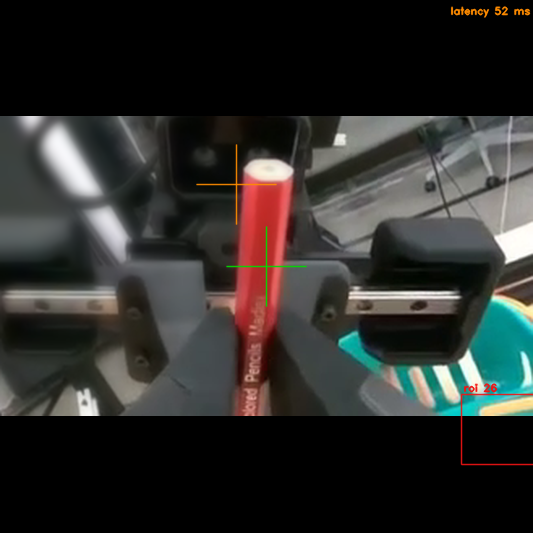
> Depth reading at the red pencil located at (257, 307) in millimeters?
95
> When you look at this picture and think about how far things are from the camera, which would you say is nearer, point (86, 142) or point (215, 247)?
point (215, 247)
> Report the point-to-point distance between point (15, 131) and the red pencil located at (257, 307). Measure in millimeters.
3645
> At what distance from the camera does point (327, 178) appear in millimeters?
1078
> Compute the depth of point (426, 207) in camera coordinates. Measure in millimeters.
3073
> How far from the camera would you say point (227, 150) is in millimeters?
175
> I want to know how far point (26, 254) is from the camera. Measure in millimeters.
171
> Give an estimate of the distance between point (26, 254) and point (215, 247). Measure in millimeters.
66
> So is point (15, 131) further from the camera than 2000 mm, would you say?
yes
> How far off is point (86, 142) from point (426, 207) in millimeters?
2242
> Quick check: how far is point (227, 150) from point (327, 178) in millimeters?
923
